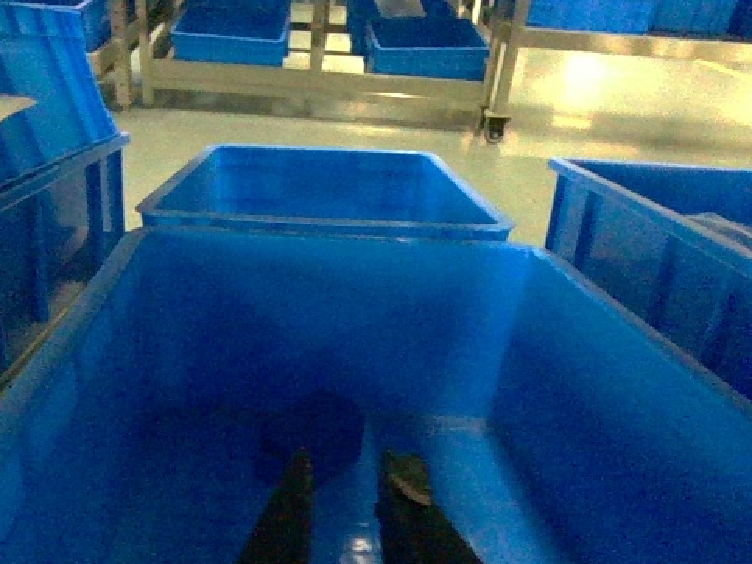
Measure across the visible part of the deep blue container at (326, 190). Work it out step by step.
Physical size ~ 31.6 cm
Edge pixels: (163, 184), (484, 197)
Apparent size = sqrt((484 - 163)**2 + (197 - 184)**2) = 321 px
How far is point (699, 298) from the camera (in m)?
0.538
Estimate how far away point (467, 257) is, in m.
0.480
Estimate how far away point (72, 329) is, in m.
0.307
